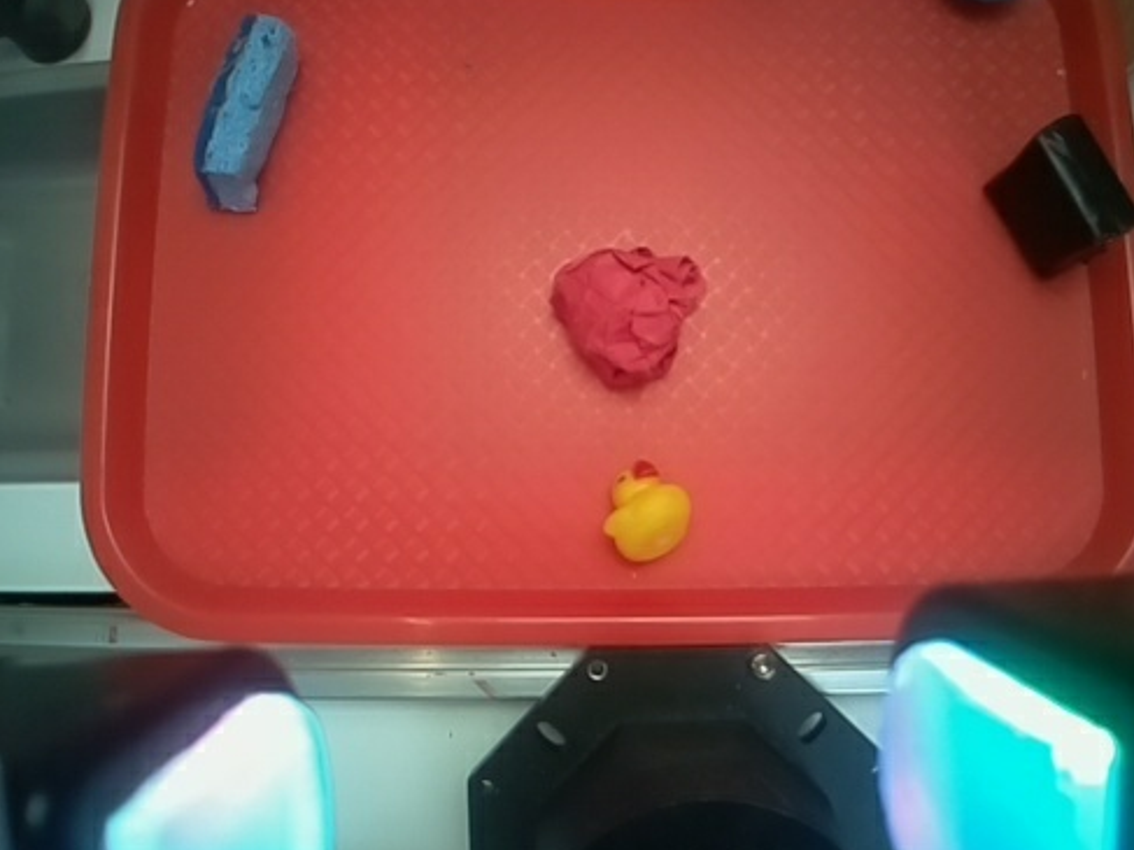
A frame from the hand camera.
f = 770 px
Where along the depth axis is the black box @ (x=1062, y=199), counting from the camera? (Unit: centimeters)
26.7 cm
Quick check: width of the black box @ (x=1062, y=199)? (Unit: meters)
0.046 m
